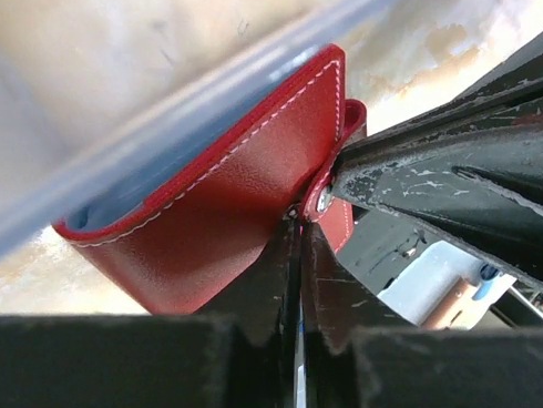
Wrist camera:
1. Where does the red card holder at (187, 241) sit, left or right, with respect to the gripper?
left
